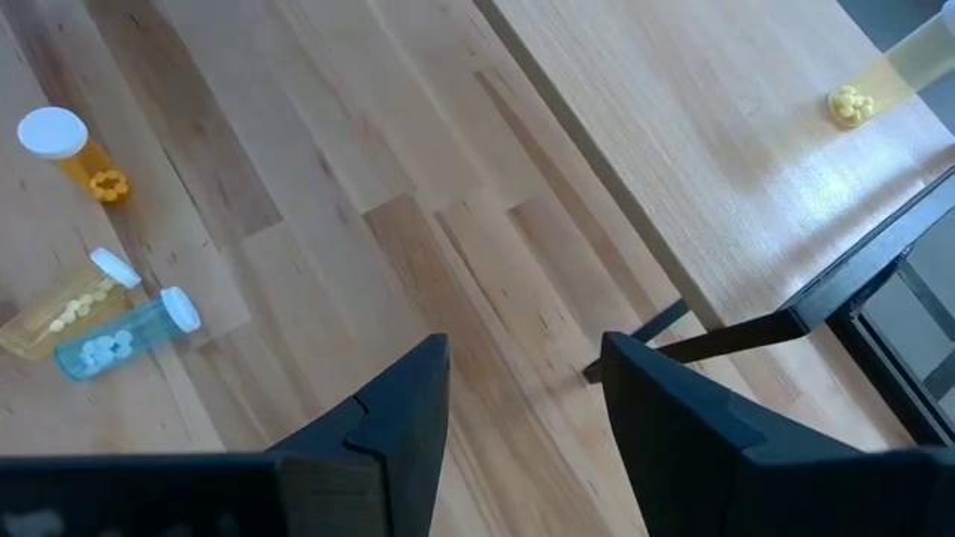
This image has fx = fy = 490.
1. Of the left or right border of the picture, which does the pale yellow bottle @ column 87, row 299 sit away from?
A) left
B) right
B
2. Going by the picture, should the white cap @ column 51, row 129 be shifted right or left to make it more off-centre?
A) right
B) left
B
